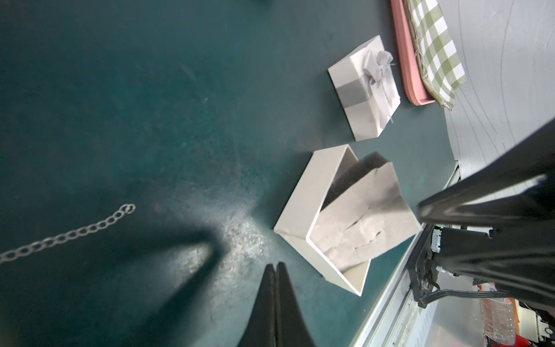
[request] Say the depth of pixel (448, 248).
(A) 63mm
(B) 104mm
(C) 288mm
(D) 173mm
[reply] C
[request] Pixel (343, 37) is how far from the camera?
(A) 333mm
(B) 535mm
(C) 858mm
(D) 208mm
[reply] D
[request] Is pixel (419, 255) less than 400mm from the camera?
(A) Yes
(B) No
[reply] A
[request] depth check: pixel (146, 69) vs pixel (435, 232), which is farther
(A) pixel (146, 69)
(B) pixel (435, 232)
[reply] B
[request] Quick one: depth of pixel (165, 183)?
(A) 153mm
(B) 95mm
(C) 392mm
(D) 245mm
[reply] B
